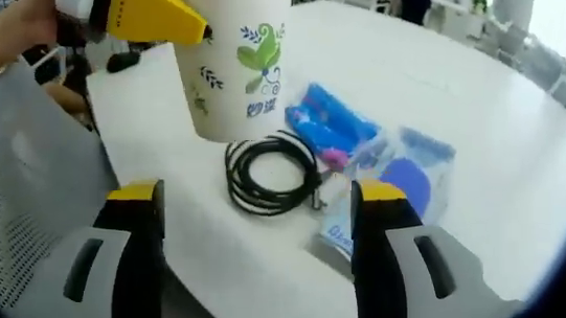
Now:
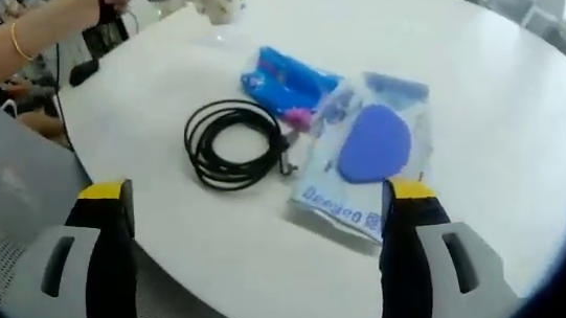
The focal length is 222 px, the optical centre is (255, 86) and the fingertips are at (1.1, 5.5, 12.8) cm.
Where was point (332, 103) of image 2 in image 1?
[367, 150]
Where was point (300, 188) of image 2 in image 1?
[327, 225]
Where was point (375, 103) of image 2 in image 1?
[405, 156]
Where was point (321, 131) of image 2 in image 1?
[353, 174]
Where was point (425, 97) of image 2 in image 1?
[450, 158]
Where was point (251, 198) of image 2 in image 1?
[279, 226]
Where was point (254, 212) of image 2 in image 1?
[281, 240]
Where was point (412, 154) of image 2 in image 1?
[429, 207]
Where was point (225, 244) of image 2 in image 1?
[246, 264]
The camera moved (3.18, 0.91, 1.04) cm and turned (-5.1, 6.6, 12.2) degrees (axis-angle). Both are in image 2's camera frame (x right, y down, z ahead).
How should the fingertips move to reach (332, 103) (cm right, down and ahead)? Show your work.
Match in image 1: (367, 150)
Lens distortion: too large to triangulate
Depth by eye ≈ 24.7 cm
Right of the camera ≈ 8.9 cm
Down from the camera ≈ 2.1 cm
Offset = (right, down, depth) - fingertips = (8.9, 2.1, 24.7) - (1.1, 5.5, 12.8) = (7.8, -3.4, 11.9) cm
Would closing now pinch that exact spot? no
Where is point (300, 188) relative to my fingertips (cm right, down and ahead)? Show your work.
Match in image 1: (327, 225)
Lens distortion: too large to triangulate
Depth by eye ≈ 17.9 cm
Right of the camera ≈ 4.0 cm
Down from the camera ≈ 9.1 cm
Offset = (right, down, depth) - fingertips = (4.0, 9.1, 17.9) - (1.1, 5.5, 12.8) = (2.9, 3.6, 5.1) cm
Would closing now pinch that exact spot? no
